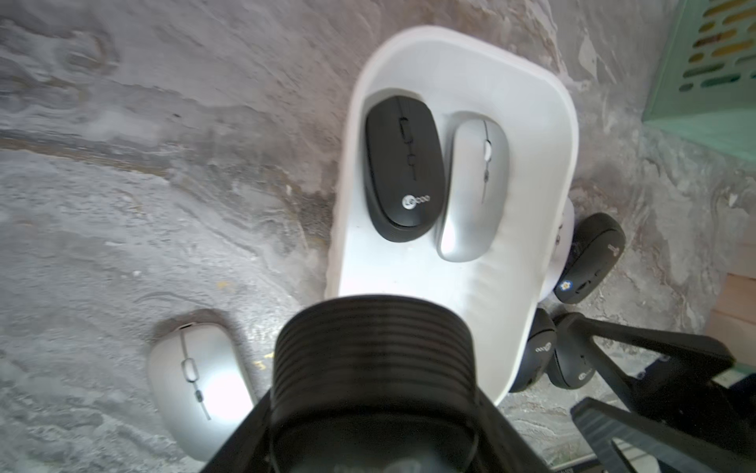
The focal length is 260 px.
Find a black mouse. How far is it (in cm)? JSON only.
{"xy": [405, 178], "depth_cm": 18.4}
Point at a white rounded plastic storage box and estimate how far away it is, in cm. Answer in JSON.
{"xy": [434, 64], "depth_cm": 15.7}
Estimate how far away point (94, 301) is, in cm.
17.0
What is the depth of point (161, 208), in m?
0.169
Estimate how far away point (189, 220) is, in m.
0.175
